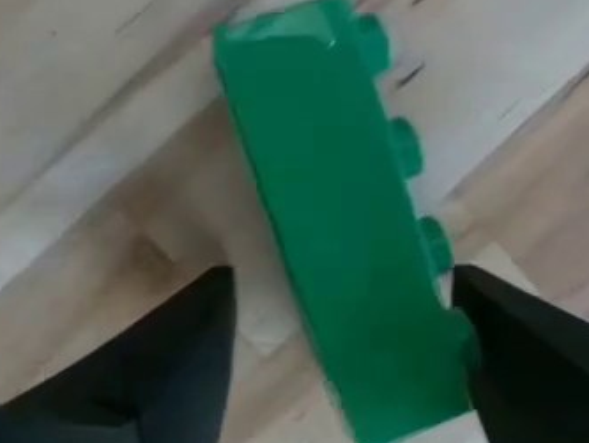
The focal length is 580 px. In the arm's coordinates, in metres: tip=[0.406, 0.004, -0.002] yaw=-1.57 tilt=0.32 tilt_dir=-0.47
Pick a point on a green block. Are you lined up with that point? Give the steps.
Green block: at (338, 222)
Going straight down, the gripper lands at: (351, 288)
Offset right in the image ≈ -0.008 m
Offset up in the image ≈ 0.016 m
Image right, in the arm's axes = (cos(yaw), sin(yaw)) = (cos(-1.57), sin(-1.57)) = (0.001, -1.000)
Image up, in the arm's axes = (-sin(yaw), cos(yaw)) = (1.000, 0.001)
Move = offset right * image right + offset up * image up = -0.008 * (0.001, -1.000) + 0.016 * (1.000, 0.001) = (0.016, 0.008) m
New position = tip + move = (0.406, 0.004) + (0.016, 0.008) = (0.422, 0.012) m
Length of the move = sqrt(0.016^2 + 0.008^2) = 0.018 m
Lined up (within 0.02 m)? 0.018 < 0.02, so yes
